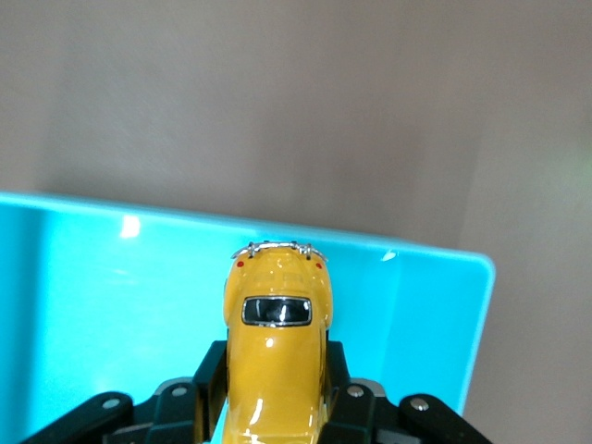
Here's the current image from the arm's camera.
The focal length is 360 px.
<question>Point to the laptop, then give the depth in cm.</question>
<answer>This image doesn't seem to have a laptop in it.</answer>
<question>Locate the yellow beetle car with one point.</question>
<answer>[277, 355]</answer>
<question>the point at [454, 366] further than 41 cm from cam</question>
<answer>no</answer>
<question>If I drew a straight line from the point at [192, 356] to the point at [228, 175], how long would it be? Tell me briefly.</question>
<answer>Roughly 15.0 cm in a straight line.</answer>
